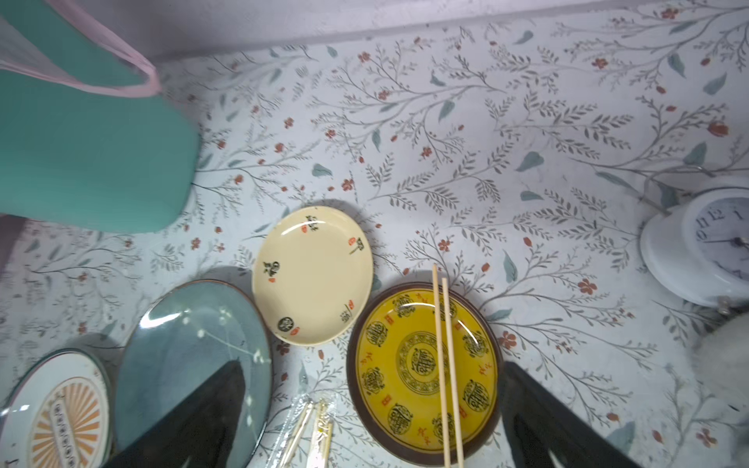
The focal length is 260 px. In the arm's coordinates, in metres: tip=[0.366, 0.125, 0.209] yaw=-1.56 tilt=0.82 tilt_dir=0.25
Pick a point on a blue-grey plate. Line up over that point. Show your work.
Blue-grey plate: pixel (201, 327)
Where the gripper would land: (418, 343)
Offset right in the image ≈ -0.270 m
Offset up in the image ≈ 0.012 m
Image right, in the arm's axes = (cos(yaw), sin(yaw)) = (cos(-1.56), sin(-1.56)) = (0.011, -1.000)
Image up, in the arm's axes = (-sin(yaw), cos(yaw)) = (1.000, 0.011)
Move = offset right × image right + offset up × image up = -0.270 × (0.011, -1.000) + 0.012 × (1.000, 0.011) = (0.009, 0.270) m
New position = tip + move = (0.366, 0.125) + (0.009, 0.270) = (0.375, 0.395) m
Length of the move = √(0.009² + 0.270²) = 0.270 m
Already lined up (within 0.02 m)? 0.270 ≥ 0.02, so no
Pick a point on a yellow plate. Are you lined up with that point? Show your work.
Yellow plate: pixel (313, 273)
Where the gripper would land: (418, 343)
Offset right in the image ≈ -0.125 m
Offset up in the image ≈ 0.071 m
Image right, in the arm's axes = (cos(yaw), sin(yaw)) = (cos(-1.56), sin(-1.56)) = (0.011, -1.000)
Image up, in the arm's axes = (-sin(yaw), cos(yaw)) = (1.000, 0.011)
Move = offset right × image right + offset up × image up = -0.125 × (0.011, -1.000) + 0.071 × (1.000, 0.011) = (0.070, 0.126) m
New position = tip + move = (0.366, 0.125) + (0.070, 0.126) = (0.436, 0.251) m
Length of the move = √(0.070² + 0.126²) = 0.144 m
Lined up (within 0.02 m)? 0.144 ≥ 0.02, so no
